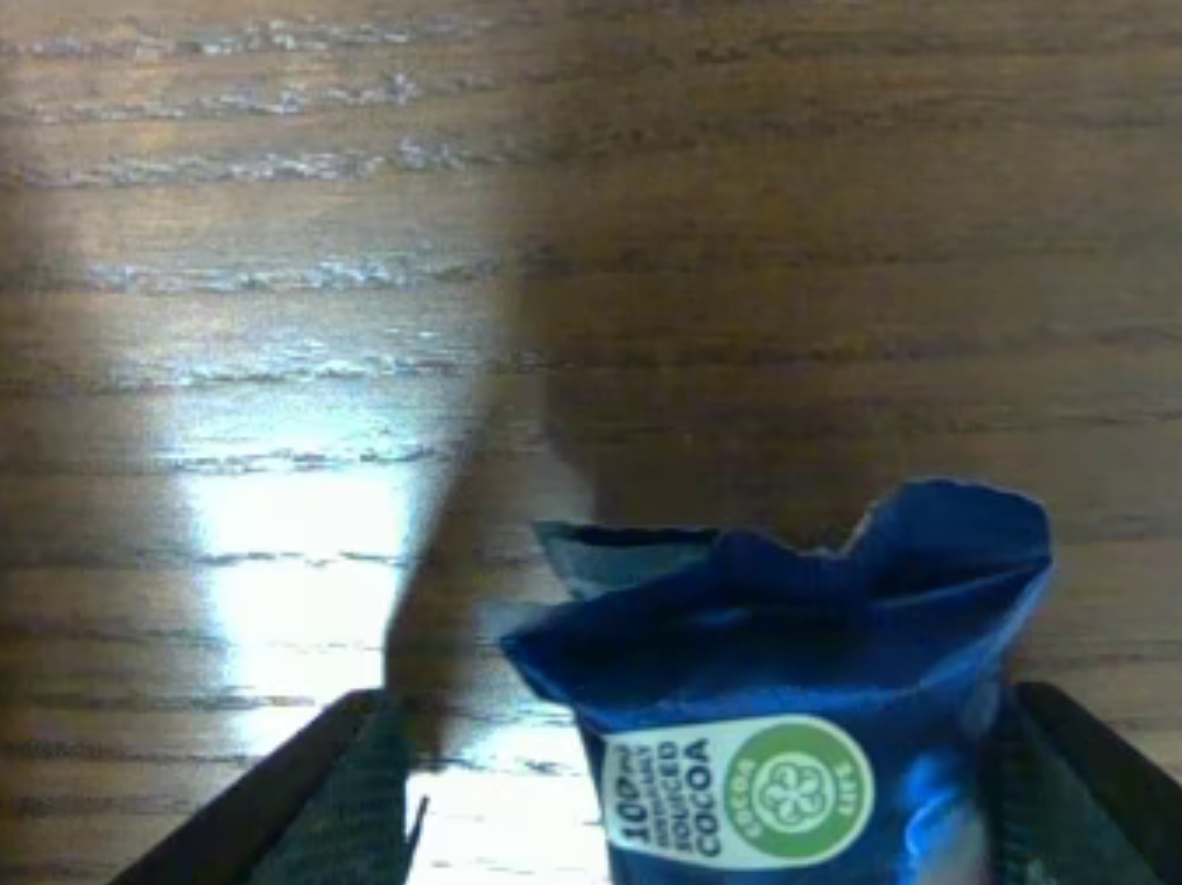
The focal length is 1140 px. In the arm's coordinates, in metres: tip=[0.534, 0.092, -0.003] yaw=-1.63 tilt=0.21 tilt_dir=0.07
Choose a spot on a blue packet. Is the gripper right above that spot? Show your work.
Blue packet: at (778, 676)
Where the gripper would land: (682, 774)
Error right in the image ≈ 0.007 m
Error up in the image ≈ 0.017 m
Image right, in the arm's axes = (cos(yaw), sin(yaw)) = (cos(-1.63), sin(-1.63)) = (-0.059, -0.998)
Image up, in the arm's axes = (-sin(yaw), cos(yaw)) = (0.998, -0.059)
Move = error right × image right + error up × image up = 0.007 × (-0.059, -0.998) + 0.017 × (0.998, -0.059) = (0.017, -0.008) m
New position = tip + move = (0.534, 0.092) + (0.017, -0.008) = (0.551, 0.084) m
Length of the move = √(0.017² + (-0.008)²) = 0.019 m
Lined up (within 0.02 m)? 0.019 < 0.02, so yes
